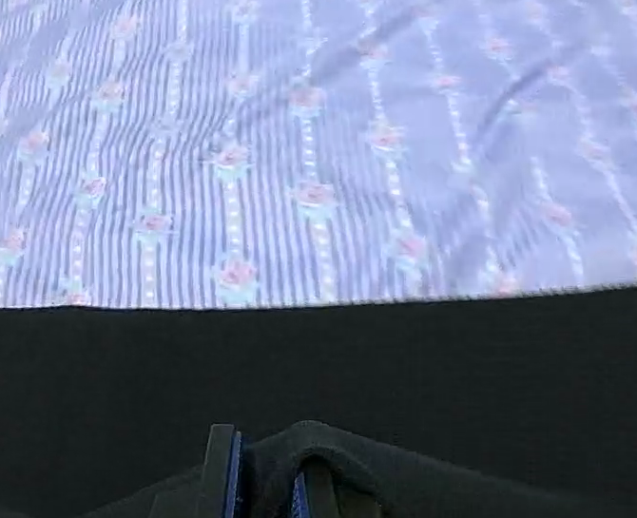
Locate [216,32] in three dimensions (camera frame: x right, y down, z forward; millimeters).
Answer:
(-78, -181, 439)

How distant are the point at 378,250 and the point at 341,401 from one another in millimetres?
92

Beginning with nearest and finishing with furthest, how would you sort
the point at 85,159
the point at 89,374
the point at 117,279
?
the point at 89,374, the point at 117,279, the point at 85,159

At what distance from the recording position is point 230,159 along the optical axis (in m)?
0.369

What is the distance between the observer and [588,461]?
0.835 ft

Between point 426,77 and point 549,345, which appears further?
point 426,77

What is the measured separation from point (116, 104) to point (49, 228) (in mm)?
112

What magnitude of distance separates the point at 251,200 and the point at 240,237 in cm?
2.7

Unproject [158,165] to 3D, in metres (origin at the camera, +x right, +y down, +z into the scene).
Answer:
(-0.103, -0.061, 0.371)

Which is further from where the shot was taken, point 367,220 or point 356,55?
point 356,55

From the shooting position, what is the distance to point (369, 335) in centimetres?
29.5

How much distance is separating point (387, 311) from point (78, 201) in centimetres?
21.0

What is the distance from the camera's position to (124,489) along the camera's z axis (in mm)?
253

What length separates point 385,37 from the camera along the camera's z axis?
0.425 m

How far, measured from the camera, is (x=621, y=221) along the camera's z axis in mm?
329

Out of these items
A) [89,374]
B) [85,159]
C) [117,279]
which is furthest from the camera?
[85,159]

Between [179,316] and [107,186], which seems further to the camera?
[107,186]

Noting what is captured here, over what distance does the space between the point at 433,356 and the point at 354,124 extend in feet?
0.554

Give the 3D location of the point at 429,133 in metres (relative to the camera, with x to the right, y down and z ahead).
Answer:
(0.072, -0.081, 0.372)

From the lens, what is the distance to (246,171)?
0.363 meters

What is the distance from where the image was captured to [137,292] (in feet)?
1.060

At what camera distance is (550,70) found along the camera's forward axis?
0.400m
